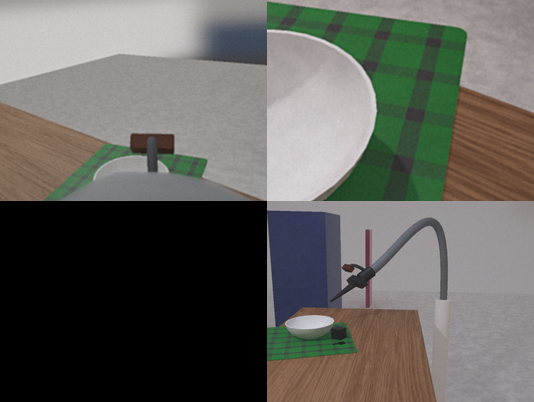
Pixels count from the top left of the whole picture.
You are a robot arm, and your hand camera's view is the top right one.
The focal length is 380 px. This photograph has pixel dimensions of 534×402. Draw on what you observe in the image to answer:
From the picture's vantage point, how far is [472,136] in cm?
30.5

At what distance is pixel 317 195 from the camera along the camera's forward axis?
190 millimetres

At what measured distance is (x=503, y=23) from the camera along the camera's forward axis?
182.5 cm

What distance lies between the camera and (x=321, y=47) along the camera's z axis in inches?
11.38

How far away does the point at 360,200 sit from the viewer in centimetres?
25.2
